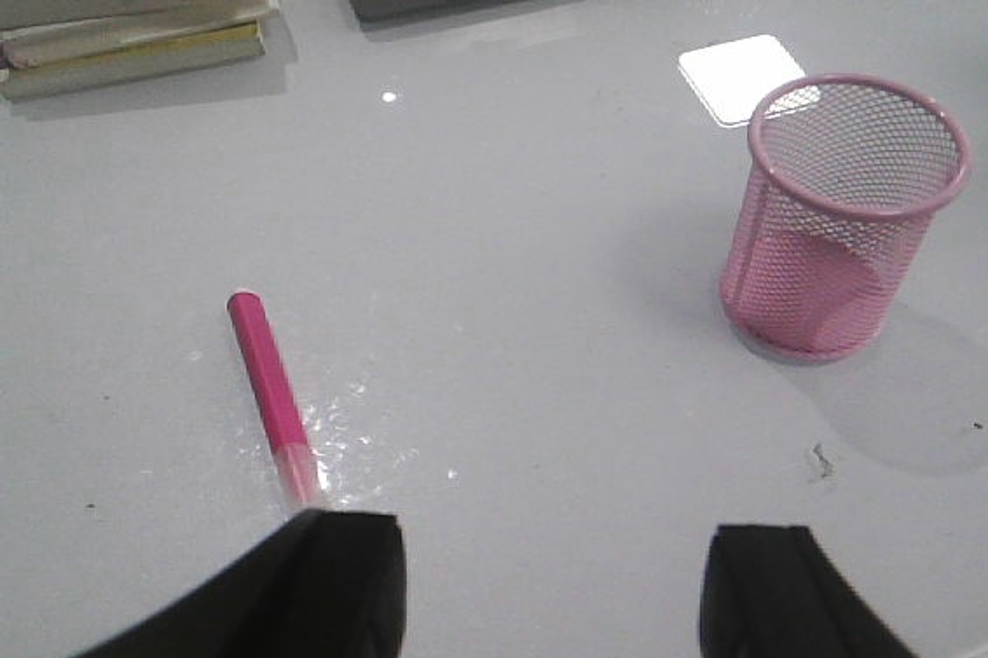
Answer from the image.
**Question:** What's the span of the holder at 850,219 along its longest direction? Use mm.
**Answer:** Roughly 124 mm.

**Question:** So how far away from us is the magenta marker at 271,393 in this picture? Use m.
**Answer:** Roughly 0.375 m.

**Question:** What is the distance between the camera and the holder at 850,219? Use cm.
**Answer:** Roughly 33.0 cm.

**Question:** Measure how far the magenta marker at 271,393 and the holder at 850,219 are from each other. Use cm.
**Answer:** Roughly 25.1 cm.

